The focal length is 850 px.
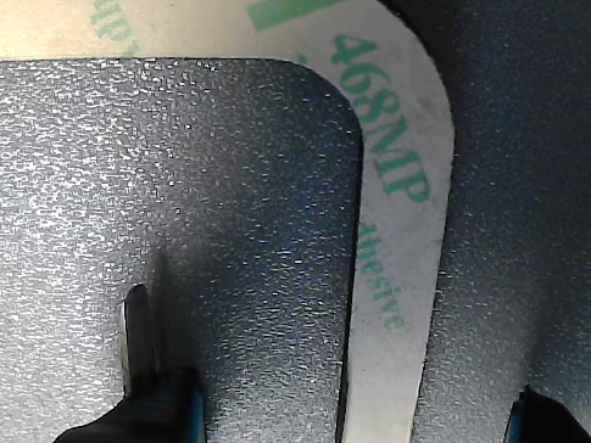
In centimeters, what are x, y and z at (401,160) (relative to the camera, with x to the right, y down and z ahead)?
(1.4, -0.8, 10.8)

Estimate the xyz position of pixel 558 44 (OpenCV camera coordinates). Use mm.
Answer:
(33, -23, 99)

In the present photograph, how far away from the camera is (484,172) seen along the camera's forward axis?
0.11 metres

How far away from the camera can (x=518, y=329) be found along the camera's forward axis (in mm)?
122

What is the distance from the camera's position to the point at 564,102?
0.340 feet

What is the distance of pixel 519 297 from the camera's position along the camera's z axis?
0.12 metres

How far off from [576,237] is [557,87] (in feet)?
0.08

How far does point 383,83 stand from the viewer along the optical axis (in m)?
0.10

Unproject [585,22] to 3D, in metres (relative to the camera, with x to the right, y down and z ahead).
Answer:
(0.037, -0.025, 0.098)

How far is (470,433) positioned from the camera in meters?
0.13

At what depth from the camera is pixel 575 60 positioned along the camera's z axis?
100mm

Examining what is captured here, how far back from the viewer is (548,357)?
0.12 metres

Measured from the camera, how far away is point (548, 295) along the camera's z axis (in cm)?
12.0
